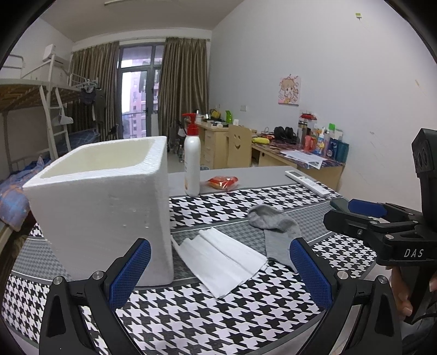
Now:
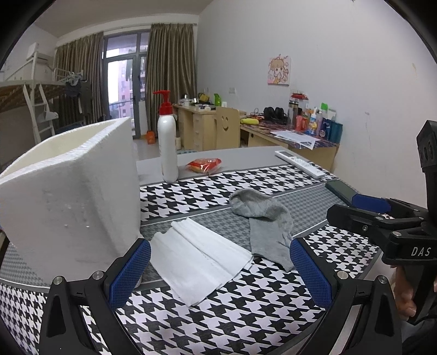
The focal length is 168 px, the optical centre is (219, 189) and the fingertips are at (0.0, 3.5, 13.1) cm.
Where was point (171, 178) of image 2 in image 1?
[194, 192]
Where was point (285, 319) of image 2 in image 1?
[294, 310]
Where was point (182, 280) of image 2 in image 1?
[210, 277]
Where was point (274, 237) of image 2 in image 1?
[285, 245]
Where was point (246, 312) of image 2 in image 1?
[263, 304]
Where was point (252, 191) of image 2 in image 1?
[267, 206]
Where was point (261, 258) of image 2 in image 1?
[274, 261]
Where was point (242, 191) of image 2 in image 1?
[258, 206]
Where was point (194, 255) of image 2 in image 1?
[219, 258]
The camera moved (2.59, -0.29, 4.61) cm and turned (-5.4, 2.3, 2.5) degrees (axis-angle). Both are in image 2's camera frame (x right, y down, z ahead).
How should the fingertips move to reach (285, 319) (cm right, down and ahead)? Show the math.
In image 1: (294, 310)
Lens distortion: large, but it has little effect on this depth
With the camera's turn undone = (294, 310) rotated by (5.4, -2.3, -2.5) degrees = (286, 283)
Parallax in y = 283 - 319 = -36 px
Pixels from centre = 283 - 189 = 94 px
Depth = (focal length * move down - pixels from centre * move ahead) / parallax = (168 * (-0.29) - 94 * 4.61) / (-36) = (-48.72 - 433.34) / (-36) = -482.06 / (-36) = 13.4 cm
Right of the camera ~ 7.3 cm
Down from the camera ~ 14.4 cm
From the fingertips = (right, down, depth) - fingertips = (7.3, 14.4, 13.4) - (0.0, 3.5, 13.1) = (7.3, 10.9, 0.3) cm
Between the fingers? no
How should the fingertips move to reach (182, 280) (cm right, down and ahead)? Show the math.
In image 1: (210, 277)
Lens distortion: too large to triangulate
Depth ~ 16.4 cm
Right of the camera ~ -4.1 cm
Down from the camera ~ 10.0 cm
From the fingertips = (right, down, depth) - fingertips = (-4.1, 10.0, 16.4) - (0.0, 3.5, 13.1) = (-4.1, 6.5, 3.3) cm
Between the fingers? no
